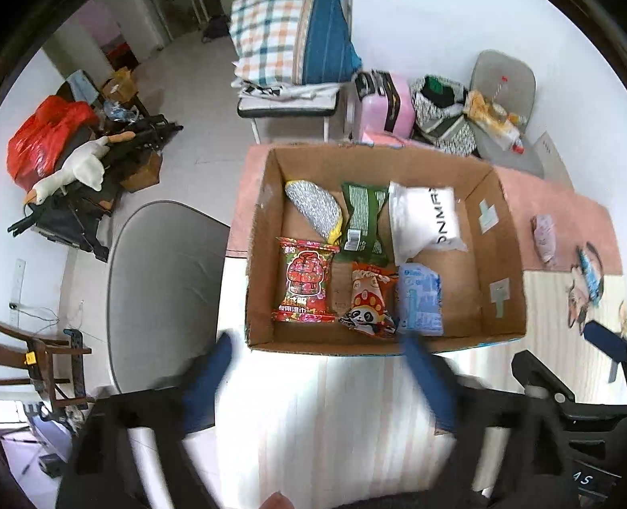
What's the depth of the point at <125, 375> in this frame? The depth is 215 mm.
Need to know the nearer one: the grey chair seen at <163, 280> or the cardboard box seen at <504, 248>. The cardboard box, by the look of it.
I want the one farther from the camera, the point at <351, 426> or the point at <251, 317>. That's the point at <351, 426>.
How far from the camera would you say the point at <127, 236> is? The point at <127, 236> sits about 269 mm away.
Taking depth into account, what's the distance between the cardboard box seen at <504, 248> and the grey chair seen at <163, 280>? Somewhere around 507 mm.
